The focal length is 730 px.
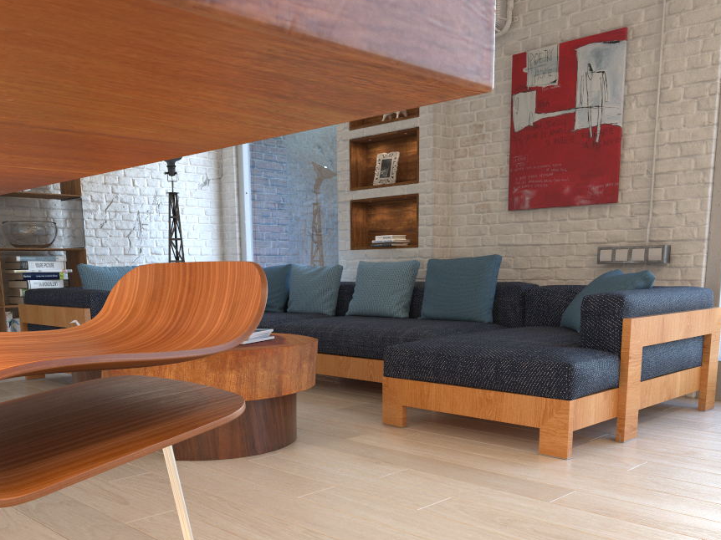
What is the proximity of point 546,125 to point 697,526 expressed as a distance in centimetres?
317

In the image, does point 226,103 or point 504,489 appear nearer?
point 226,103

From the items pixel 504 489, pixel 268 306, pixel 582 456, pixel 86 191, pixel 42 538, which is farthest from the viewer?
pixel 86 191

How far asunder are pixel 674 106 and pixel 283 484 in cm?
311

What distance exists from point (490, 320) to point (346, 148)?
2.07m

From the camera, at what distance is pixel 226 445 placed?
112 inches

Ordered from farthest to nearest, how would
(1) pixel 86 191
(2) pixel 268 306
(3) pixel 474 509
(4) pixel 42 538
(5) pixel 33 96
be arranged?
(1) pixel 86 191 > (2) pixel 268 306 > (3) pixel 474 509 > (4) pixel 42 538 > (5) pixel 33 96

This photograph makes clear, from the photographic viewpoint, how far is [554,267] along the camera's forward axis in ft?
15.6

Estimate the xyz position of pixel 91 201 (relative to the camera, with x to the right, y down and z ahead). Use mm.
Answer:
(-2267, -560, 6346)

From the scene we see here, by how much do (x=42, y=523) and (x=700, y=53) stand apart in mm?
3933

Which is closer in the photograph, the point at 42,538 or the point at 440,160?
the point at 42,538

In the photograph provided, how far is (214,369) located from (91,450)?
2.14 meters

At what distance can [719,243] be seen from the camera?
13.4ft

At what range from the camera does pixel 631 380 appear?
3100mm

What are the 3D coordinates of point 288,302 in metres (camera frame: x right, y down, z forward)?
(-0.58, 0.26, 5.86)

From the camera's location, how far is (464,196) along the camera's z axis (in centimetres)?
524

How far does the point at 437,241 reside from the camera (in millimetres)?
5246

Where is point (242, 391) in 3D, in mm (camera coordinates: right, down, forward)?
(-465, 472, 2821)

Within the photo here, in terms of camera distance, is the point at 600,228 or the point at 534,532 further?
the point at 600,228

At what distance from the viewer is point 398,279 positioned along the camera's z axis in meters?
4.90

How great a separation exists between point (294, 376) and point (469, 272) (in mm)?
1816

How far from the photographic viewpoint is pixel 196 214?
7.07m

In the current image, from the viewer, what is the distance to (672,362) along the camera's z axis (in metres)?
3.44
